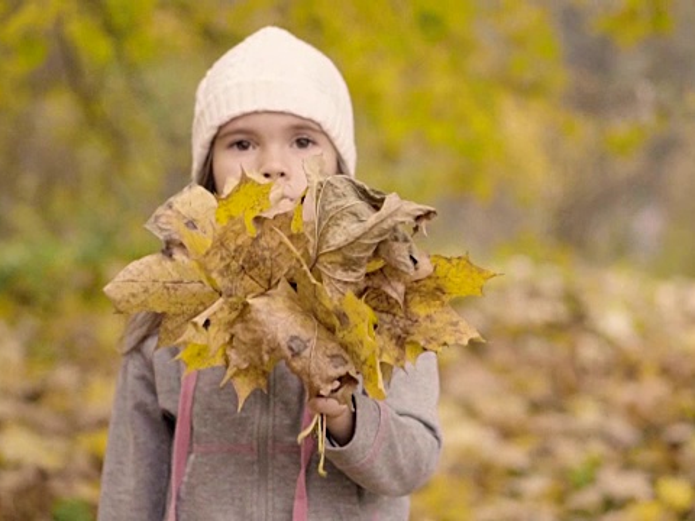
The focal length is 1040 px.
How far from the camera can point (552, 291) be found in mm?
7342

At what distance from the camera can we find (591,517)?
13.5 ft

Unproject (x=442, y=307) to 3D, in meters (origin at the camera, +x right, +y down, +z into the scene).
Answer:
(0.15, 0.08, 1.69)

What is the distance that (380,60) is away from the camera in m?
5.43

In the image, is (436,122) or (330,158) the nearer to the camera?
(330,158)

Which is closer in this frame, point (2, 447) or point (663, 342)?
point (2, 447)

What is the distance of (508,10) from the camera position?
5.00 m

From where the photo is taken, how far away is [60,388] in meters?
5.63

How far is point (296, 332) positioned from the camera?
5.20ft

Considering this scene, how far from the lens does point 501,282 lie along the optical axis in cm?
797

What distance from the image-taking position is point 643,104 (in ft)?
17.5

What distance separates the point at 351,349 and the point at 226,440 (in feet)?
2.07

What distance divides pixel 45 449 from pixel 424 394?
2805 millimetres

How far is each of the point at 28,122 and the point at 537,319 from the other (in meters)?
6.05

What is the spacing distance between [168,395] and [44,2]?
7.54 ft

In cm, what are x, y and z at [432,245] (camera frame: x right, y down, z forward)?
(104, -19, 1271)

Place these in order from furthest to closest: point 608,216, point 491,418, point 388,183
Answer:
point 608,216
point 388,183
point 491,418

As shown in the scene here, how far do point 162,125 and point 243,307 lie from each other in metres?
9.34

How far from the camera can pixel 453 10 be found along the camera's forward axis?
454 centimetres

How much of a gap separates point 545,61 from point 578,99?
3.46 m

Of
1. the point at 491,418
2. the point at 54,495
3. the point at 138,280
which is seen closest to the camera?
the point at 138,280

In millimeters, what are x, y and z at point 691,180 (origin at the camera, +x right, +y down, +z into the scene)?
(6763, -1581, 20212)

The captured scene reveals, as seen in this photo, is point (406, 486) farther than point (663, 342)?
No
